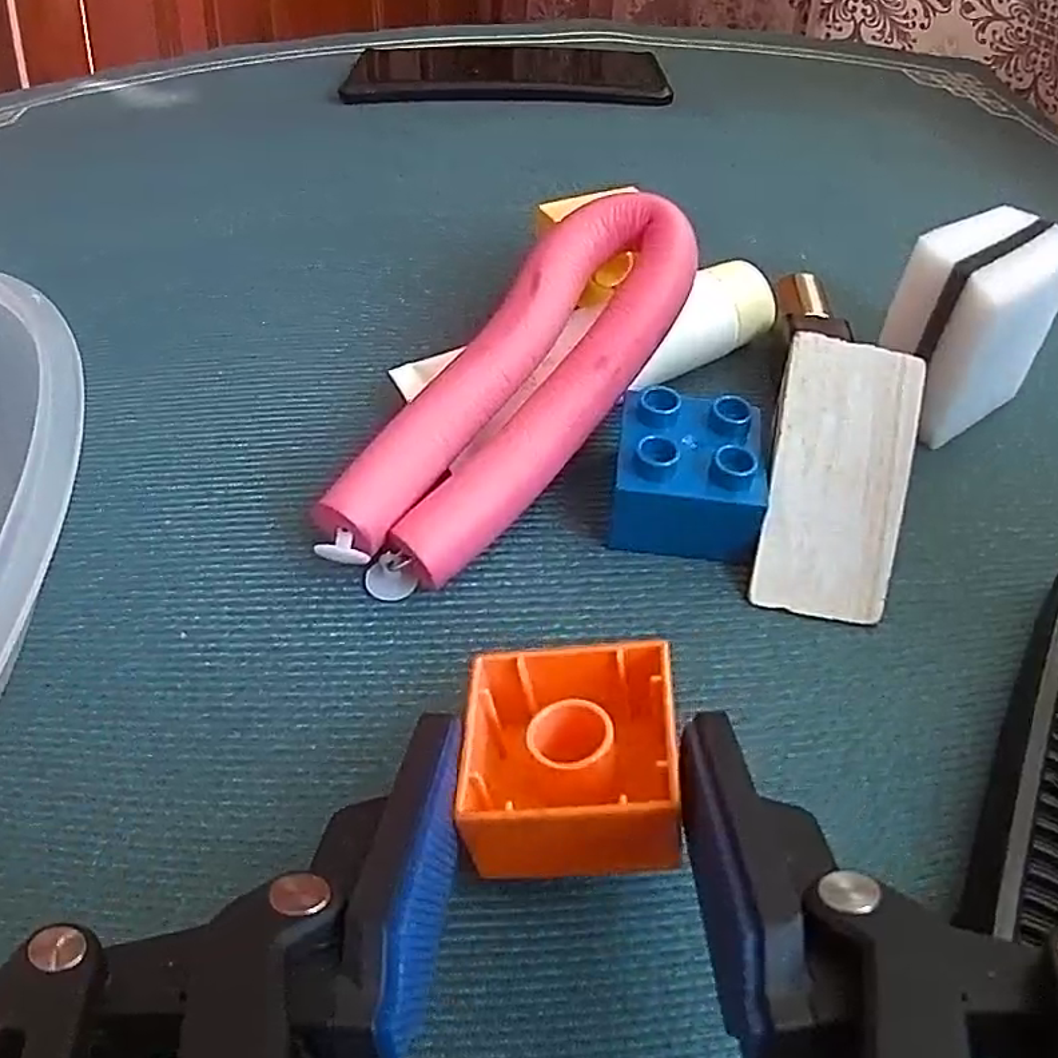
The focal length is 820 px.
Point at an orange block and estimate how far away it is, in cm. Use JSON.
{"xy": [567, 758], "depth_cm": 11.8}
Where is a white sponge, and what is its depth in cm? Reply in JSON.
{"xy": [982, 287], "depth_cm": 16.9}
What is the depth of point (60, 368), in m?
0.15
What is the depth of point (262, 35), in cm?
102.2
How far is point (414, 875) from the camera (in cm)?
8.2
